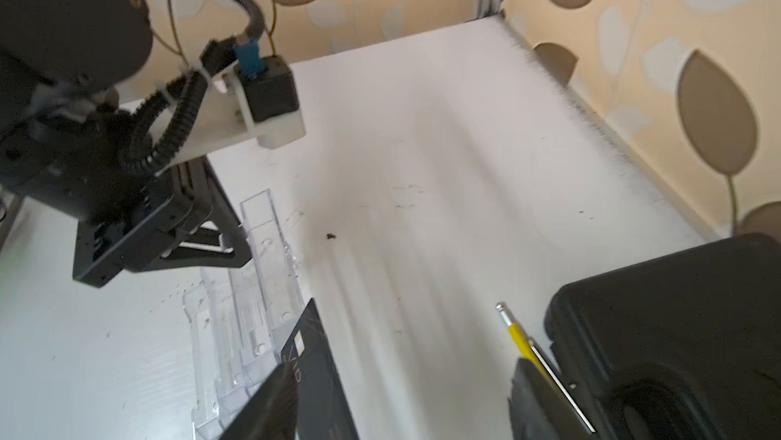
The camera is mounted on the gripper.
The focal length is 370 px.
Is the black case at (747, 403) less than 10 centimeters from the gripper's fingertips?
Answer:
no
